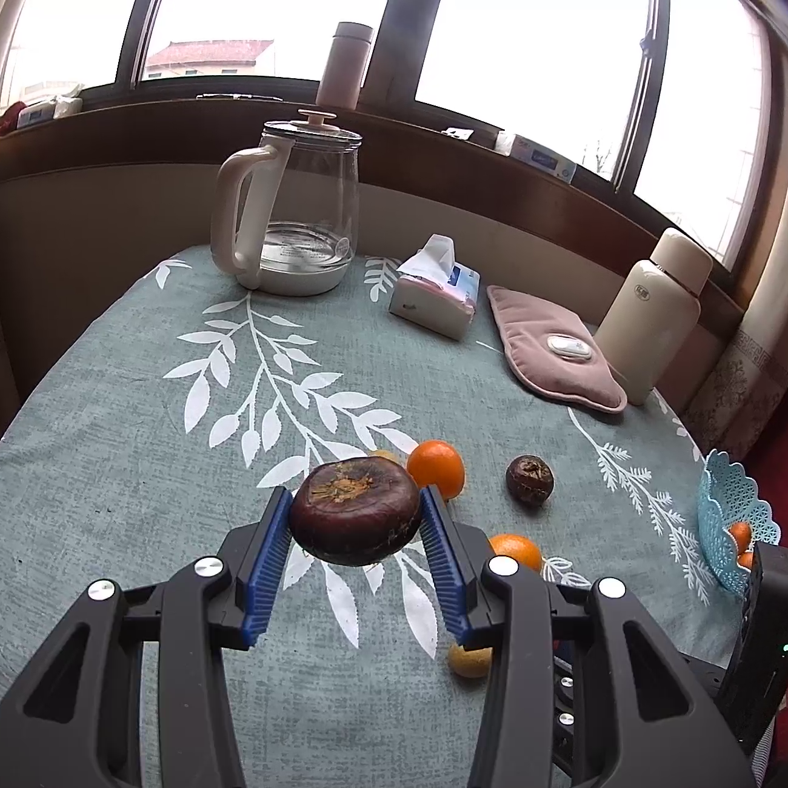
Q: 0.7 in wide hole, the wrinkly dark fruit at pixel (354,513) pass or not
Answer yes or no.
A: No
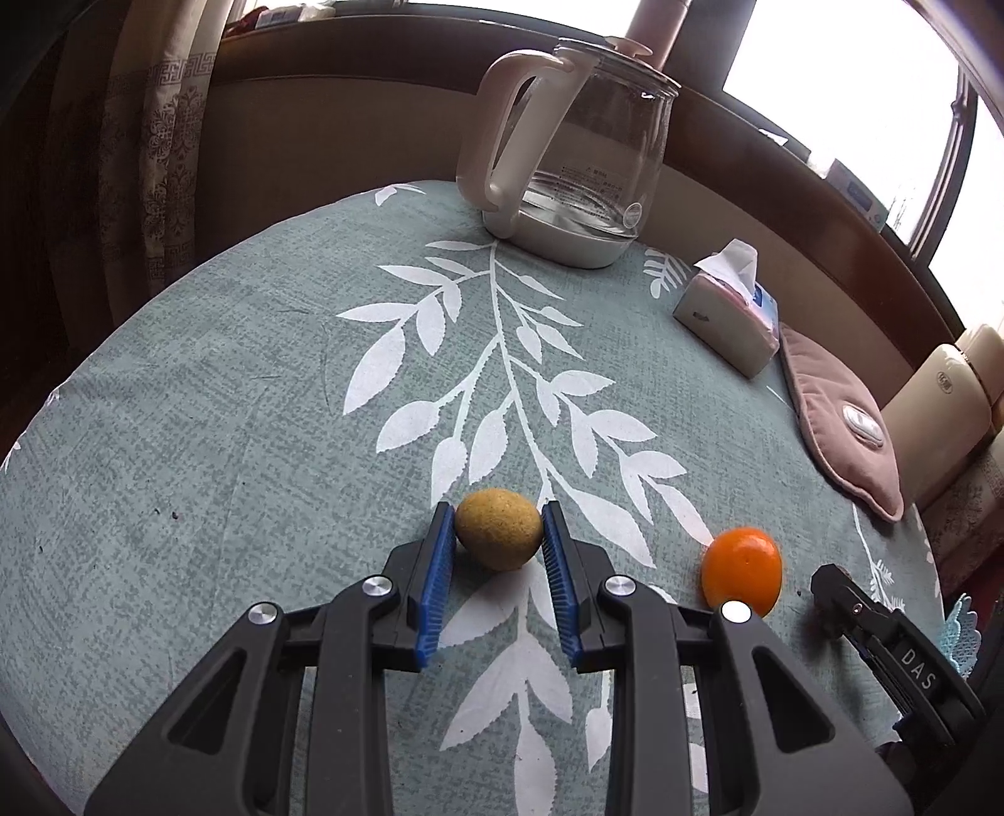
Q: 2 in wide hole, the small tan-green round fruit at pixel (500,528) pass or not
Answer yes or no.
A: Yes
